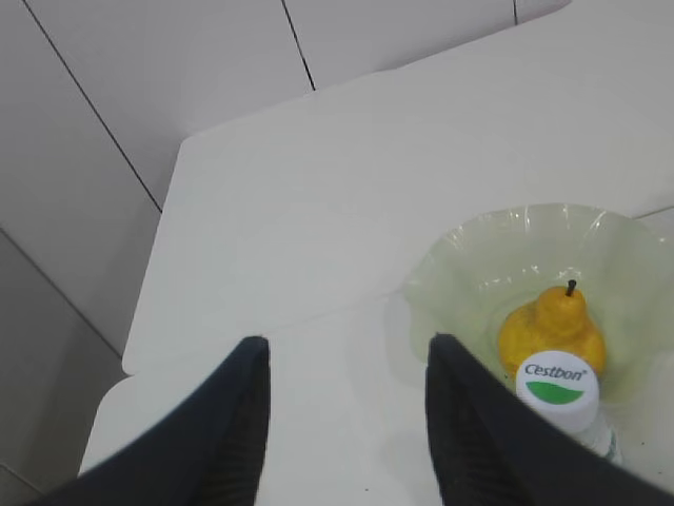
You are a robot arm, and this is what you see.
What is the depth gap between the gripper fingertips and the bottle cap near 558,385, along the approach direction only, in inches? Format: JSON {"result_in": 3.0}
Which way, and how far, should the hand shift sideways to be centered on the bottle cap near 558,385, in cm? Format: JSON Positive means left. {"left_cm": -8.8}
